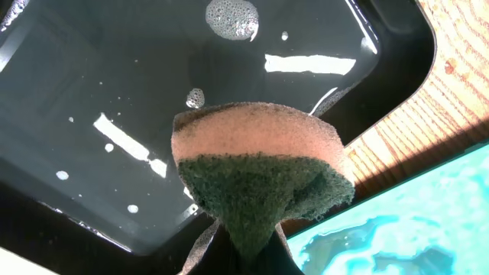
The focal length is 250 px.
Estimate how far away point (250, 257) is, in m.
0.07
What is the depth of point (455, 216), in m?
0.22
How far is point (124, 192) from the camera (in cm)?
19.3
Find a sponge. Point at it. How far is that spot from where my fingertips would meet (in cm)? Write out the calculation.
Where the fingertips would meet: pixel (242, 226), depth ≈ 9.5 cm
Sponge: pixel (260, 160), depth ≈ 6.3 cm
Forward = object depth - fingertip depth = 6.3 - 9.5 = -3.2 cm
Right of the fingertips ≈ 0.5 cm
Down from the fingertips ≈ -2.8 cm
Distance = √(forward² + right² + down²) = √((-3.2)² + 0.5² + (-2.8)²) = 4.3 cm
